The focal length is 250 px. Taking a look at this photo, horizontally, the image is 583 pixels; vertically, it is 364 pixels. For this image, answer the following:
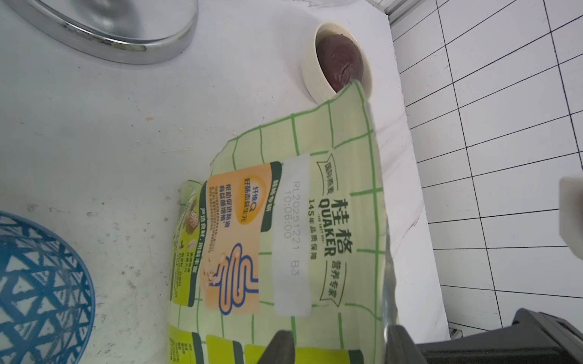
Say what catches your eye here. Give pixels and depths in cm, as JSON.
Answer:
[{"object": "chrome stand", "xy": [94, 8], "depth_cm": 23.1}, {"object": "cream bowl", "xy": [338, 60], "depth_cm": 31.8}]

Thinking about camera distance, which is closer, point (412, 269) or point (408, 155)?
point (412, 269)

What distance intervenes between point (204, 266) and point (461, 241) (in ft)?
1.758

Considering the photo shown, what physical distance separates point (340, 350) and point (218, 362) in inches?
2.95

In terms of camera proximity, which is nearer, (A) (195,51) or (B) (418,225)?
(A) (195,51)

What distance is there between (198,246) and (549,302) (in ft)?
1.899

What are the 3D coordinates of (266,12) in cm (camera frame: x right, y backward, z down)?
(-3.0, -35.9, -21.3)

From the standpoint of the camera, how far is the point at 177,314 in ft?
0.541

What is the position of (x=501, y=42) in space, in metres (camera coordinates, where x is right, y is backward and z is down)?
(0.373, -0.408, -0.234)

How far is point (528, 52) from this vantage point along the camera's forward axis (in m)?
0.380

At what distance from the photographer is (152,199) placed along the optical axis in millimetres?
242

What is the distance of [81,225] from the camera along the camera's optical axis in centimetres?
21.4

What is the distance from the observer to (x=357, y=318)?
0.081m

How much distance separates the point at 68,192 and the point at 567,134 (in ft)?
2.065

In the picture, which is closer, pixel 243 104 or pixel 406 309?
pixel 243 104

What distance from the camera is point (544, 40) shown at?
36.3 cm

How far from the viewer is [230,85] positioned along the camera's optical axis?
308mm

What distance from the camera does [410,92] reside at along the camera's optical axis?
0.548 meters
